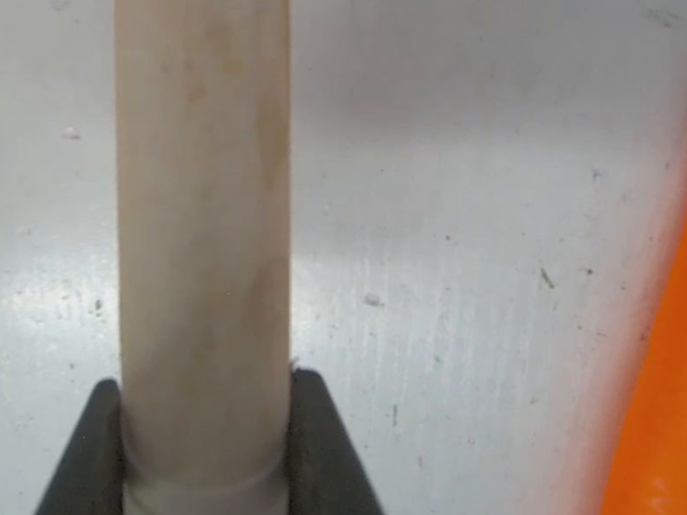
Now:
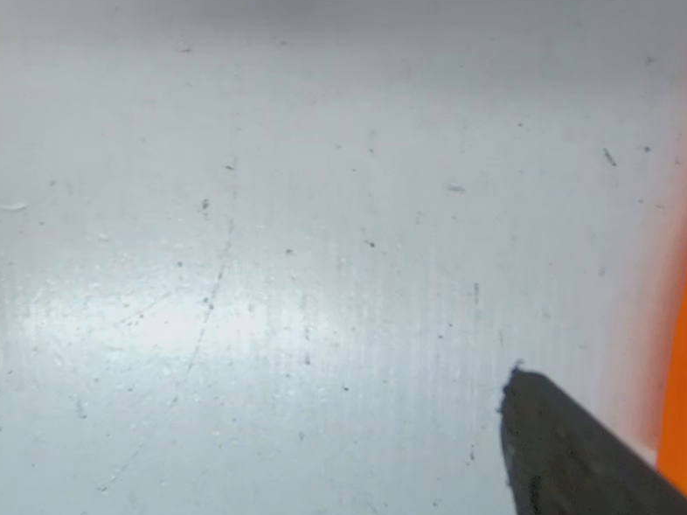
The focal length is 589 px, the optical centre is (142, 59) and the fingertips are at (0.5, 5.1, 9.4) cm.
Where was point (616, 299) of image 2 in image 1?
[548, 429]
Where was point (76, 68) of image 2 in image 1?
out of view
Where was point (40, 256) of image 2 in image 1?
out of view
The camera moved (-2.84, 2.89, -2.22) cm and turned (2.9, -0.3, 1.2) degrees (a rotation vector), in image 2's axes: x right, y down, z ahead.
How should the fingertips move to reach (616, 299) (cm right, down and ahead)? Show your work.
Same point in image 1: (548, 429)
Lens distortion: small
With the camera's turn undone = (548, 429) rotated by (-2.9, 0.3, -1.2) degrees = (575, 464)
Shift in y = 464 - 299 = 165 px
Pixels from centre = 464 - 59 = 405 px
Depth = (focal length * move down - pixels from centre * move ahead) / shift = (589 * 2.89 - 405 * (-2.22)) / 165 = (1702.21 - (-899.1)) / 165 = 2601.31 / 165 = 15.8 cm
Right of the camera ≈ 12.7 cm
Down from the camera ≈ 6.0 cm
From the fingertips = (right, down, depth) - fingertips = (12.7, 6.0, 15.8) - (0.5, 5.1, 9.4) = (12.2, 0.9, 6.4) cm
Would the fingertips close on that exact spot? no
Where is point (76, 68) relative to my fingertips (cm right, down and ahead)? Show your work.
Same point in image 1: out of view, so can't triangulate
Estimated depth ≈ 17.6 cm
Right of the camera = (x - centre x) * depth / focal length = (76 - 142) * 17.6 / 589 = -2.0 cm
Down from the camera = (y - centre y) * depth / focal length = (68 - 59) * 17.6 / 589 = 0.3 cm
From the fingertips = (right, down, depth) - fingertips = (-2.0, 0.3, 17.6) - (0.5, 5.1, 9.4) = (-2.5, -4.8, 8.2) cm
Would the fingertips close on that exact spot? no
